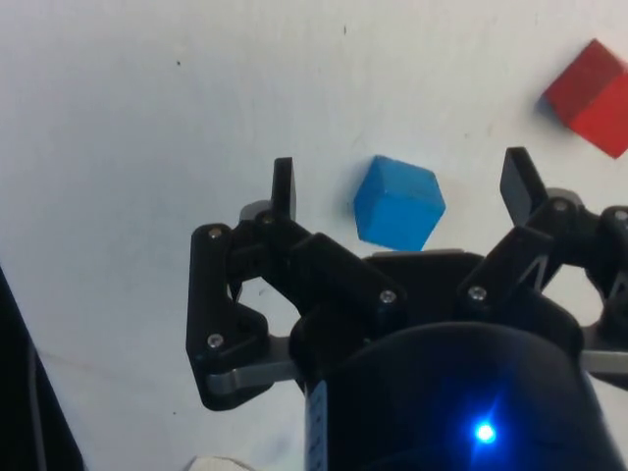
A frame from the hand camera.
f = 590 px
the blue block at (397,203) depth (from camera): 16.8 in
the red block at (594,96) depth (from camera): 15.1 in
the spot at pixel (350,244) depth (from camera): 20.2 in
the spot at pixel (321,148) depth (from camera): 17.8 in
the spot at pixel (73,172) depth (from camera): 18.0 in
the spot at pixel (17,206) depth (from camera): 18.7 in
